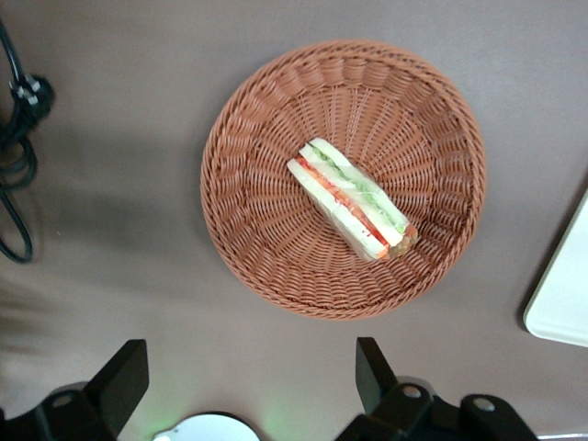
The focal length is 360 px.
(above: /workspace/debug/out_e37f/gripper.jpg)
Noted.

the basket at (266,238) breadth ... 28.9cm
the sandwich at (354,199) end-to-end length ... 15.1cm
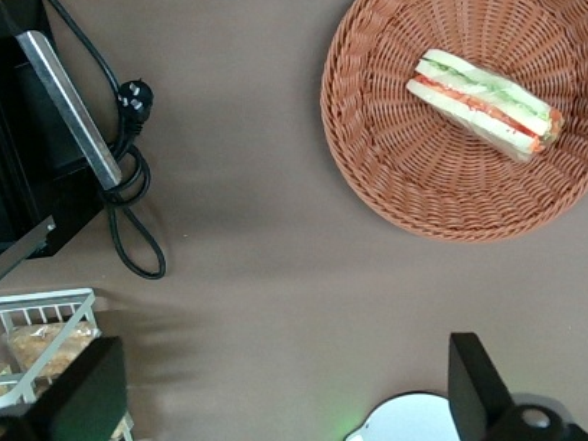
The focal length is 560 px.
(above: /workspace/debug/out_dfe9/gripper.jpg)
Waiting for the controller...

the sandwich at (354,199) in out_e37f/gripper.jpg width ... 5.6cm
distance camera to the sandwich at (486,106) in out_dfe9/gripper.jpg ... 49.2cm
